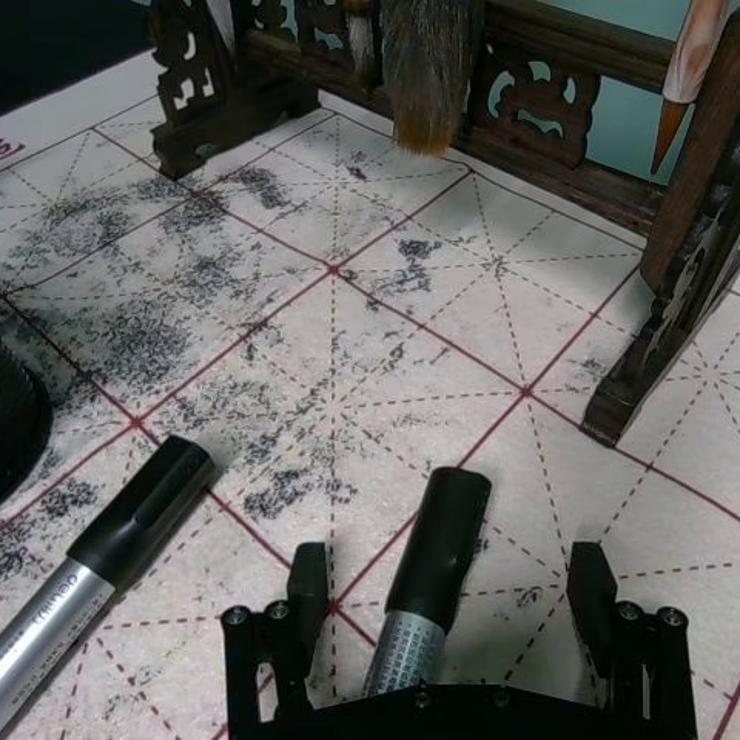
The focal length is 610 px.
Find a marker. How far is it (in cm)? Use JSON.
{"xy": [107, 558], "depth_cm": 16.9}
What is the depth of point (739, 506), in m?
0.19
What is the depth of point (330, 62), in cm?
25.6
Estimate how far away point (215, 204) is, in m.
0.30
